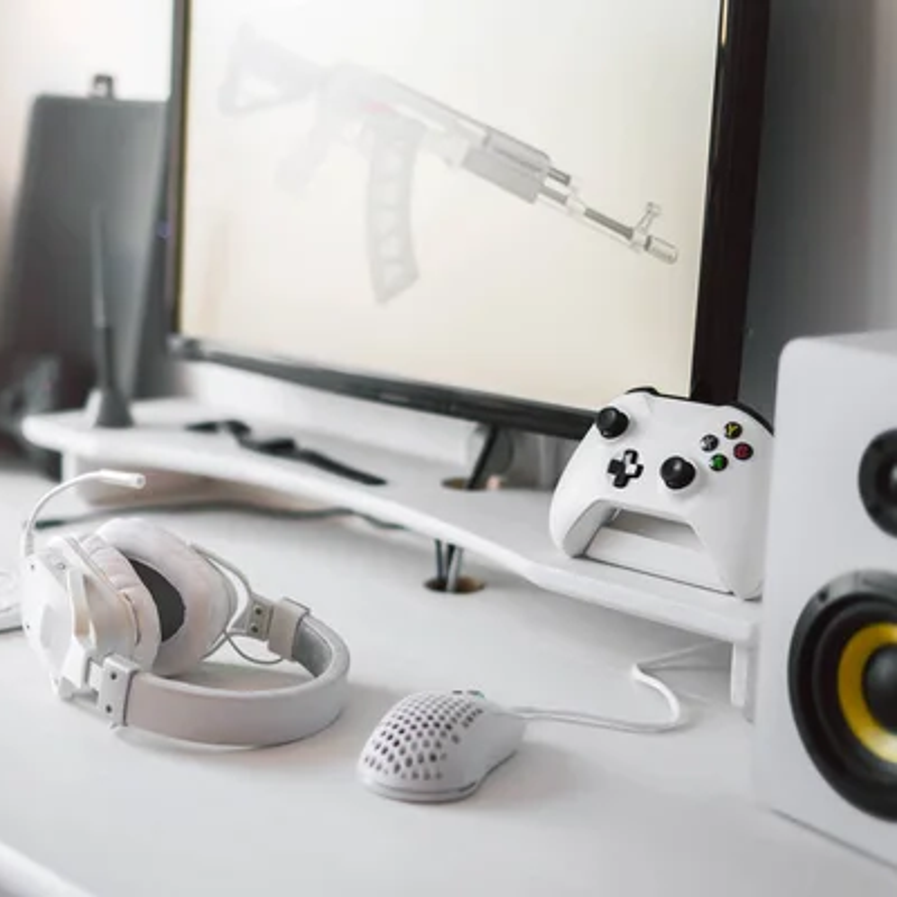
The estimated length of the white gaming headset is 0.2 metres.
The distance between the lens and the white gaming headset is 1.6 metres.
